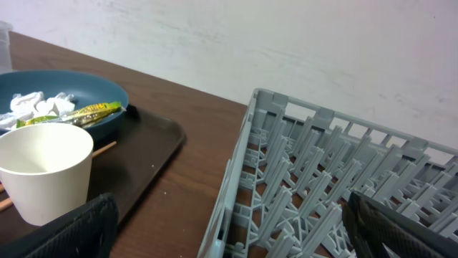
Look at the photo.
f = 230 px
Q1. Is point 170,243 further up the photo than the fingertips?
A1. No

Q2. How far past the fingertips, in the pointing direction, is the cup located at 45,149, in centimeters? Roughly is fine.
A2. 13 cm

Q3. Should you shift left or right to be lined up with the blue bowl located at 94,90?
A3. Left

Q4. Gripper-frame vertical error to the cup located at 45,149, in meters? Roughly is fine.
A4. Down 0.05 m

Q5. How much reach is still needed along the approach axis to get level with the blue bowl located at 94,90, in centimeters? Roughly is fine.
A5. 35 cm

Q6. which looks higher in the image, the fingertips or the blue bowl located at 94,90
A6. The blue bowl located at 94,90

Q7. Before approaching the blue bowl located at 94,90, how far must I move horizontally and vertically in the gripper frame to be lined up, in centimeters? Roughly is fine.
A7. Left 25 cm, then down 4 cm

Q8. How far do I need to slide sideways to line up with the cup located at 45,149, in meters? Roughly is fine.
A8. Left 0.19 m

